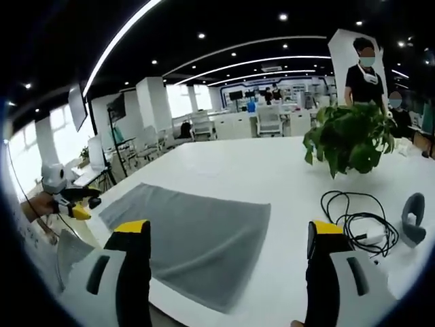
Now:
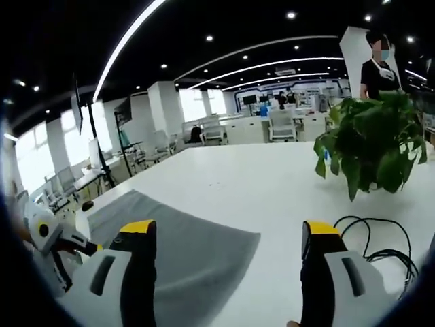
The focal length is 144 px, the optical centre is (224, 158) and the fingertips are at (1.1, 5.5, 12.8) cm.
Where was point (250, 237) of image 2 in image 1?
[263, 208]
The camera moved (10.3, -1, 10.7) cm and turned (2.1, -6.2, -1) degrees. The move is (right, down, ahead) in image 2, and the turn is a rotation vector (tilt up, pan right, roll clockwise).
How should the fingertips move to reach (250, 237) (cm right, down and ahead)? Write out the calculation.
Match in image 1: (263, 208)
Lens distortion: large, but it has little effect on this depth
Corrected for the turn = (263, 208) rotated by (-2.1, 6.2, 1) degrees = (280, 217)
Shift in x = 280 − 250 = 30 px
Pixels from centre = 280 − 224 = 56 px
Depth = (focal length × move right − pixels from centre × move ahead) ÷ shift = (144 × 10.3 − 56 × 10.7) ÷ 30 = (1483.2 − 599.2) ÷ 30 = 884 ÷ 30 = 29.5 cm
Right of the camera ≈ 6.0 cm
Down from the camera ≈ 18.2 cm
From the fingertips = (right, down, depth) − fingertips = (6.0, 18.2, 29.5) − (1.1, 5.5, 12.8) = (4.9, 12.7, 16.7) cm
Between the fingers? no
